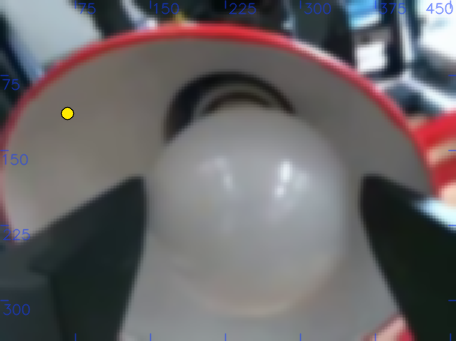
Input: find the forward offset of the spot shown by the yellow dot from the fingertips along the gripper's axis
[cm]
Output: 1.7 centimetres
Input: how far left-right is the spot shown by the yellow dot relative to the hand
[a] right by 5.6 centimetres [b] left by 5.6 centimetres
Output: b
